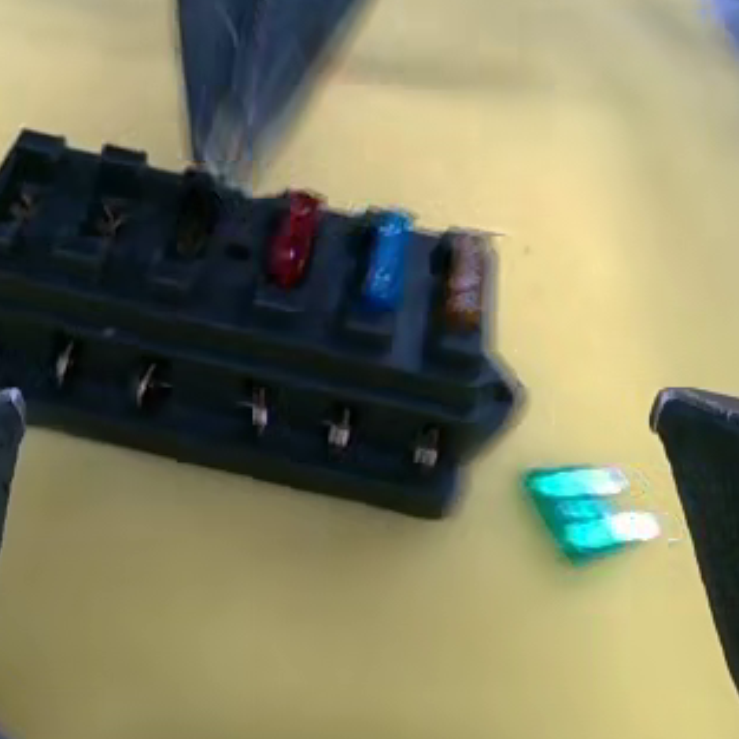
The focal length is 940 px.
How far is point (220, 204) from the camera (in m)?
0.161
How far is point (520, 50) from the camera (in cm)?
26.5
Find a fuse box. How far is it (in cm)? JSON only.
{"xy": [175, 315], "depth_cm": 14.6}
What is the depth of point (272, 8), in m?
0.154
